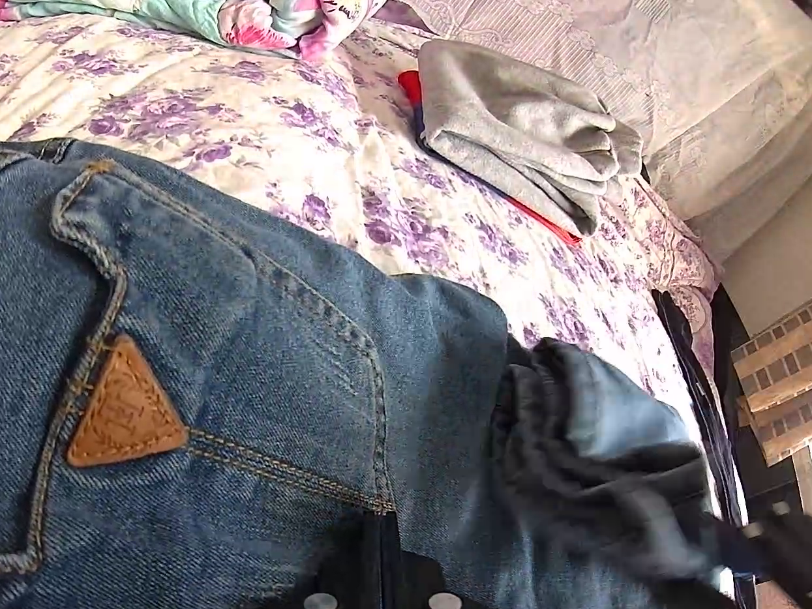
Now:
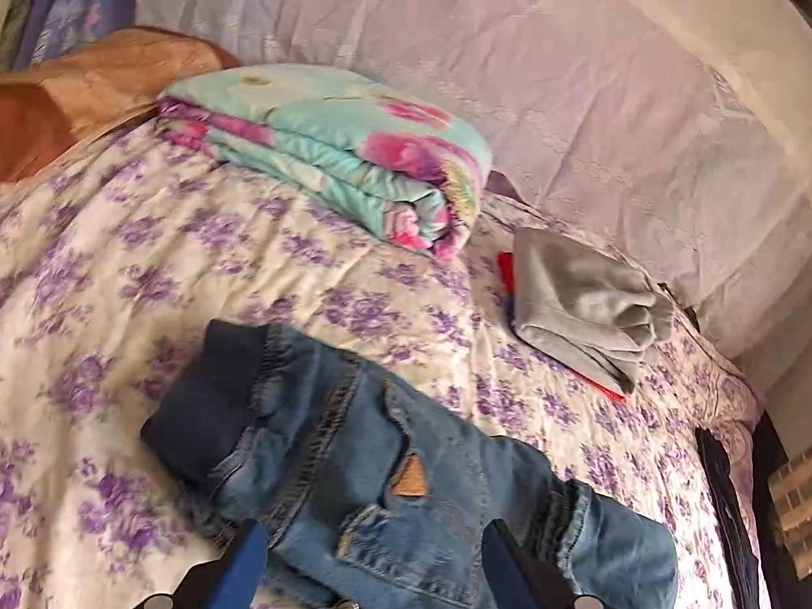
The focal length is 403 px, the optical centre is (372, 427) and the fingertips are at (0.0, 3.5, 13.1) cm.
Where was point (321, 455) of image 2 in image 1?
out of view
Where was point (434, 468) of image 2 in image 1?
[207, 359]
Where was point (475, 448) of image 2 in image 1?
[355, 295]
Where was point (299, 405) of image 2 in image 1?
out of view
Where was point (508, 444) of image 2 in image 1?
[427, 287]
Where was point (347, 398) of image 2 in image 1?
out of view
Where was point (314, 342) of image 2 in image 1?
out of view
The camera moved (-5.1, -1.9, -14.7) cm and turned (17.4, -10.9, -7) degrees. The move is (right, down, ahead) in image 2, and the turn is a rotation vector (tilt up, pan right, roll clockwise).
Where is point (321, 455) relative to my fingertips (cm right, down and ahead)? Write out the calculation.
Match in image 1: out of view, so can't triangulate
Depth by eye ≈ 18.9 cm
Right of the camera = (x - centre x) · depth / focal length = (321 - 372) · 18.9 / 403 = -2.4 cm
Down from the camera = (y - centre y) · depth / focal length = (455 - 427) · 18.9 / 403 = 1.3 cm
Offset = (right, down, depth) - fingertips = (-2.4, 1.3, 18.9) - (0.0, 3.5, 13.1) = (-2.4, -2.2, 5.8) cm
Between the fingers? no
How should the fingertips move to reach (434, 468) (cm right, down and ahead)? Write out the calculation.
Match in image 1: (207, 359)
Lens distortion: small
With the camera's turn undone = (207, 359) rotated by (-17.4, 10.9, 7) degrees = (294, 469)
Parallax in x = 294 - 434 = -140 px
Pixels from centre = 294 - 372 = -78 px
Depth = (focal length · move right - pixels from centre · move ahead) / parallax = (403 · (-5.1) - (-78) · (-14.7)) / (-140) = (-2055.3 - 1146.6) / (-140) = -3201.9 / (-140) = 22.9 cm
Right of the camera = (x - centre x) · depth / focal length = (434 - 372) · 22.9 / 403 = 3.5 cm
Down from the camera = (y - centre y) · depth / focal length = (468 - 427) · 22.9 / 403 = 2.3 cm
Offset = (right, down, depth) - fingertips = (3.5, 2.3, 22.9) - (0.0, 3.5, 13.1) = (3.5, -1.2, 9.8) cm
Between the fingers? no
